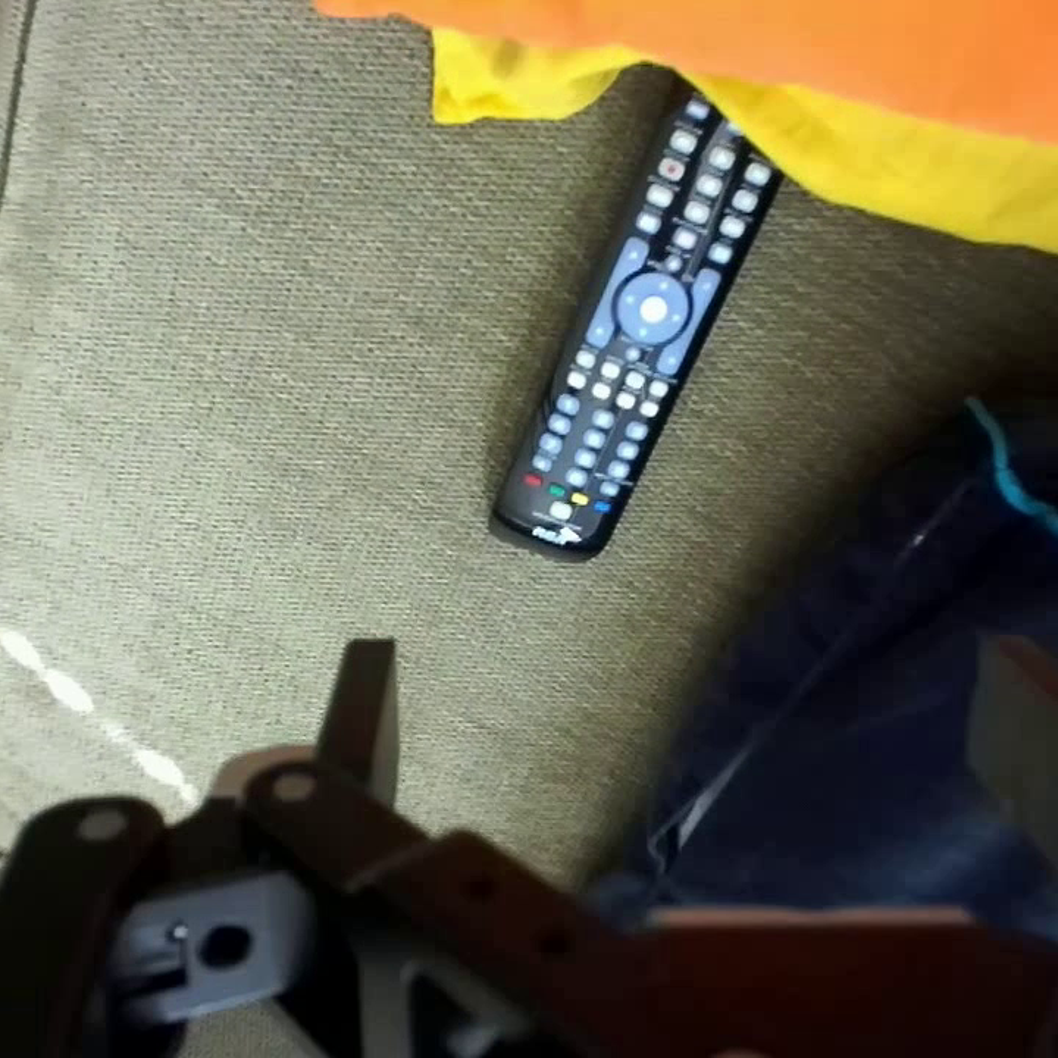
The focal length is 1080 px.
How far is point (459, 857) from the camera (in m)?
0.095
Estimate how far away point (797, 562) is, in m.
0.453
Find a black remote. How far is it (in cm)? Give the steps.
Pixel: (639, 332)
Opposite edges: (582, 308), (694, 359)
Apparent span = √((694 − 582)² + (359 − 308)²) = 123 px
Real span ≈ 4.6 cm
Distance = focal length × real span ÷ apparent span = 1080 × 4.6 ÷ 123 = 40.4 cm
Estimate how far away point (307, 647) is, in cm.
48.8
